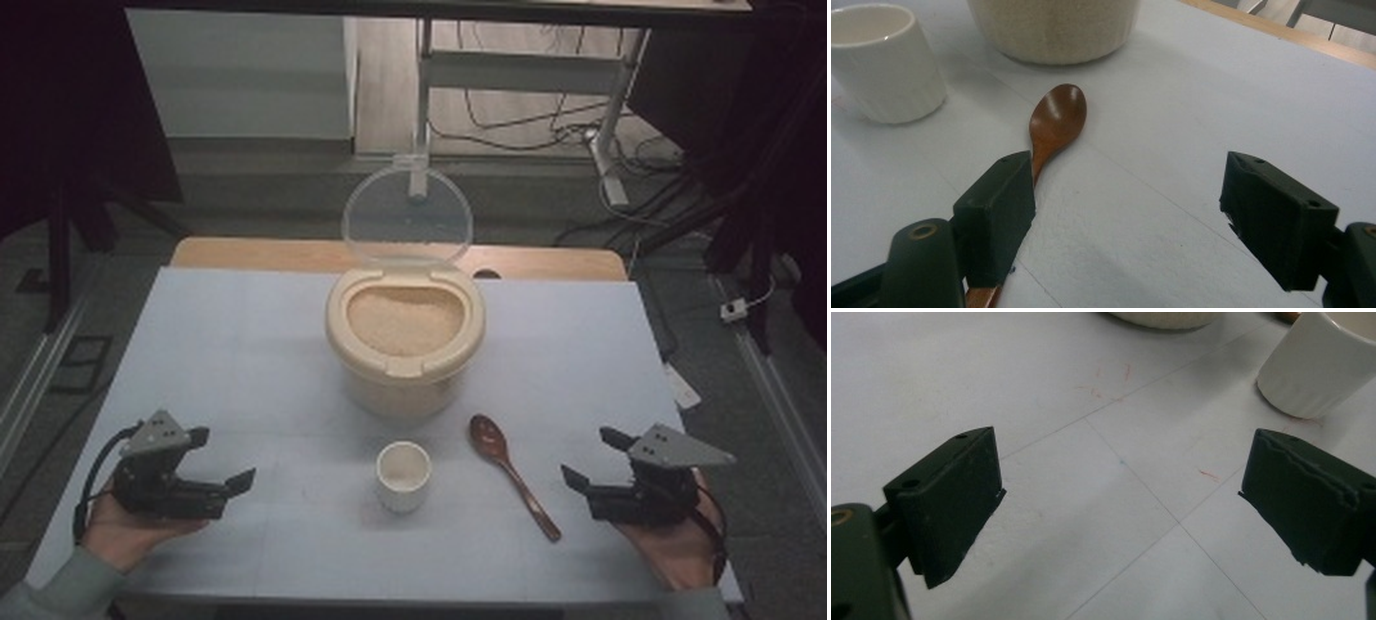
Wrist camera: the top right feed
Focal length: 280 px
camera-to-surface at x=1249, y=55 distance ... 315 mm
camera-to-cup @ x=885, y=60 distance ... 180 mm
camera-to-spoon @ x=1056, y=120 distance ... 214 mm
